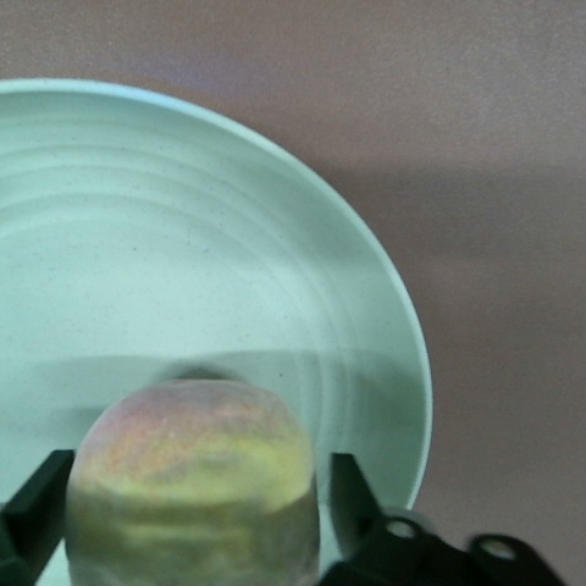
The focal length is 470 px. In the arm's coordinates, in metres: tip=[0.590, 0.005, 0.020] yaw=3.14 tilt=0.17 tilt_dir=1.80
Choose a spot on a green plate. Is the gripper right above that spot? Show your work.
Green plate: at (28, 244)
Going straight down, the gripper lands at: (208, 441)
Gap right in the image ≈ -0.056 m
Gap up in the image ≈ 0.076 m
Image right, in the arm's axes = (cos(yaw), sin(yaw)) = (cos(3.14), sin(3.14)) = (-1.000, 0.002)
Image up, in the arm's axes = (-sin(yaw), cos(yaw)) = (-0.002, -1.000)
Move = gap right · image right + gap up · image up = -0.056 · (-1.000, 0.002) + 0.076 · (-0.002, -1.000) = (0.056, -0.076) m
Goal = tip + move = (0.590, 0.005) + (0.056, -0.076) = (0.646, -0.071) m
Length of the move = √(0.056² + (-0.076)²) = 0.094 m
Lined up (within 0.02 m)? 0.094 ≥ 0.02, so no
